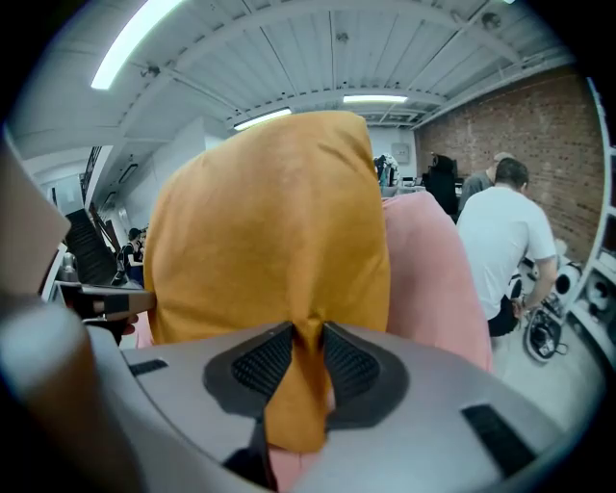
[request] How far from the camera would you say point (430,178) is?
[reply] About 42.3 inches.
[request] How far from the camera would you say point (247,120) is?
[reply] About 82.5 inches.
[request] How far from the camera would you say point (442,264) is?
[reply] About 5.7 inches.
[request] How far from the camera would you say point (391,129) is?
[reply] About 126.4 inches.
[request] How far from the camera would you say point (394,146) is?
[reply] About 133.8 inches.
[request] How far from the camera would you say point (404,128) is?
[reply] About 122.4 inches.
